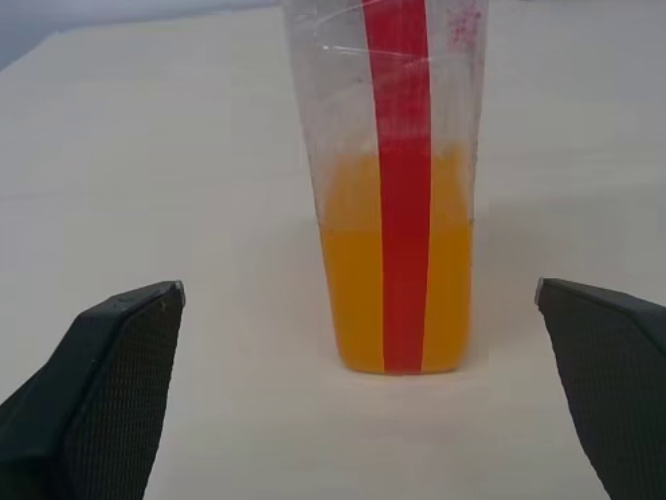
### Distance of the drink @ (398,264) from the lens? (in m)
Around 0.150 m.

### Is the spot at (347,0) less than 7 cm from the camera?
no

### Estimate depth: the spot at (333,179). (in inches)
Approximately 5.7 in.

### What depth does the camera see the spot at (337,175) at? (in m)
About 0.143 m.

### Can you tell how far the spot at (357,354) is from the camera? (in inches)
Somewhere near 6.7 in.

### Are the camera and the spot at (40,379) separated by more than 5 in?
no

